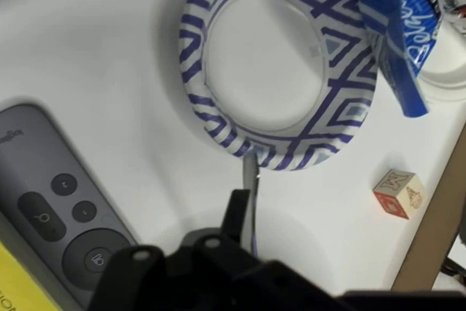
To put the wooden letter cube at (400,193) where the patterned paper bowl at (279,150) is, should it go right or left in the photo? left
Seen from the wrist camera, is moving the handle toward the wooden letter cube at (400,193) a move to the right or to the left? right
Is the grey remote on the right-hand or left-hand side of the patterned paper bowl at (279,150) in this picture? left
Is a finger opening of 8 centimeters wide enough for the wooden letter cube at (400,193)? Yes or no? yes
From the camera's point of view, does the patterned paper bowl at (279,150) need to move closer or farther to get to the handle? closer
